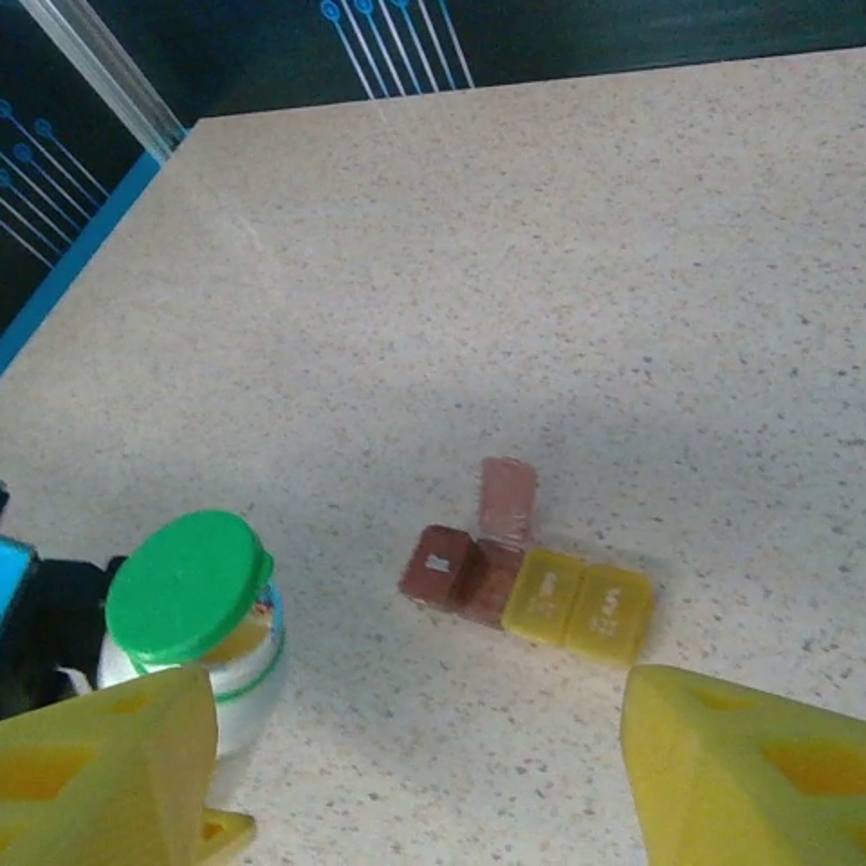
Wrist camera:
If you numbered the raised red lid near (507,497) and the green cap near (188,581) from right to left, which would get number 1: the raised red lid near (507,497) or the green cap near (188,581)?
the raised red lid
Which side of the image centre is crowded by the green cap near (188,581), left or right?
left
